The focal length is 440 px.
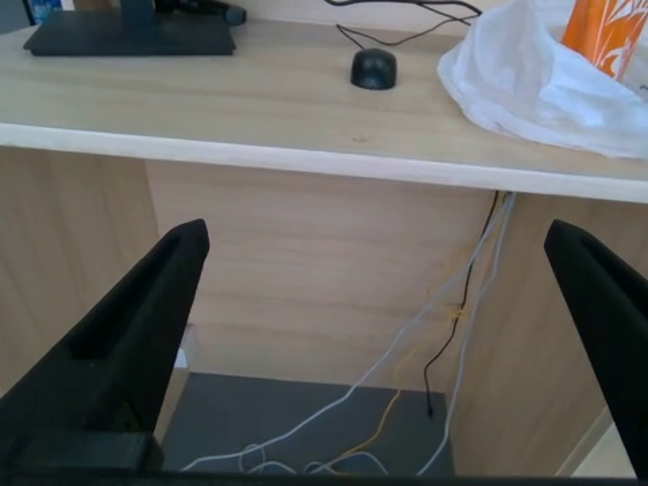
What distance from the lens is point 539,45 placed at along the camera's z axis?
1.056 ft

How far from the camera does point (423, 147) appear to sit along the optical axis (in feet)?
1.180

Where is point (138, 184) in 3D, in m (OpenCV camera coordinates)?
(-0.350, -0.110, 0.851)

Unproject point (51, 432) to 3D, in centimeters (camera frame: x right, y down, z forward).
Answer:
(-4.0, 2.8, 6.7)

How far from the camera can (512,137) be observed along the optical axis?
381 mm

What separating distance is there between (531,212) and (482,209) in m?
0.123

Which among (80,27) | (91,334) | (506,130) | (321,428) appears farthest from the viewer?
(321,428)

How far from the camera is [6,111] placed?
1.249 ft

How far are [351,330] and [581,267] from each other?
1003 millimetres

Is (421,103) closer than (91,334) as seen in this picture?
No

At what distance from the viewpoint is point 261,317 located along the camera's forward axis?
3.610 ft

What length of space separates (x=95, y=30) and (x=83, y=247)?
0.330 metres

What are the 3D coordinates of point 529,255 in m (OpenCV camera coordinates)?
(0.348, 0.023, 0.730)

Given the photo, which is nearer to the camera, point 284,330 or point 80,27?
point 80,27

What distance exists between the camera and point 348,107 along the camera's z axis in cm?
42.0

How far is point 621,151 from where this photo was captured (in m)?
0.338

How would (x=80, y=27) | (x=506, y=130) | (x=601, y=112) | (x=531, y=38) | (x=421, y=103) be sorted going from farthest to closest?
(x=80, y=27) > (x=421, y=103) > (x=506, y=130) > (x=531, y=38) > (x=601, y=112)

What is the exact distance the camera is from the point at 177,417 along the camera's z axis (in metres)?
1.135

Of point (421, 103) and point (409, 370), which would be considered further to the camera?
point (409, 370)

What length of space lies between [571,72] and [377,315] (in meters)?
0.814

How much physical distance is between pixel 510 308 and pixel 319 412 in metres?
0.588

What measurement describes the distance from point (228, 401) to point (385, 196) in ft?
2.287

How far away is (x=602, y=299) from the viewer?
0.327 ft
